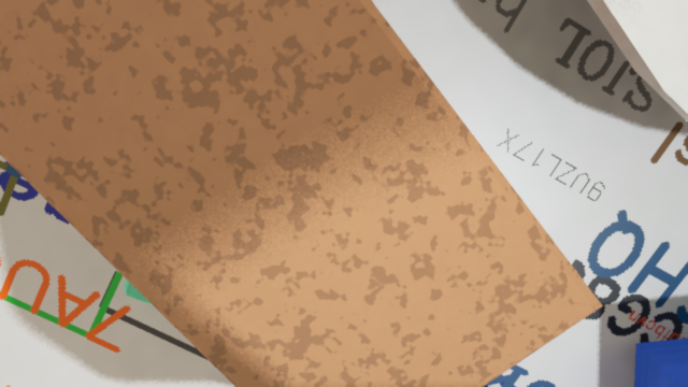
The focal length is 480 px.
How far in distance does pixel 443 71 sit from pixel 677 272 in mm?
72

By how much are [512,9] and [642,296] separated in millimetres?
73

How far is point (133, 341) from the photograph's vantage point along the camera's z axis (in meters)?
0.114

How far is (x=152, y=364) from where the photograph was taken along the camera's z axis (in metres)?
0.116

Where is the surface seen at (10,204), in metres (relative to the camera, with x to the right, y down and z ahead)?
(-0.074, 0.003, 0.106)

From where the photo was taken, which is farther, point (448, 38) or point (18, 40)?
point (448, 38)

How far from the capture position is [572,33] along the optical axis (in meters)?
0.097

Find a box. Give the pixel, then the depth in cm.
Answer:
(282, 188), 4.1 cm

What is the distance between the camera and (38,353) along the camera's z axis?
0.378 feet

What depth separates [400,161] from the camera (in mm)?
41

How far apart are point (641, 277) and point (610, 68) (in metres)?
0.049

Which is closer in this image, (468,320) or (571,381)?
(468,320)

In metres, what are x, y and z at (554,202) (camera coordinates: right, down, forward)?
(0.047, 0.002, 0.106)

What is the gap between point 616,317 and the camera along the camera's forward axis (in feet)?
0.370

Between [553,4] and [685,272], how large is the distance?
6.9cm

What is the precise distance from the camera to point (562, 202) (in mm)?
106

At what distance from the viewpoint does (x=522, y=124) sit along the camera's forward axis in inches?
4.00

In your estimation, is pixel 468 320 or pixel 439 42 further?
pixel 439 42
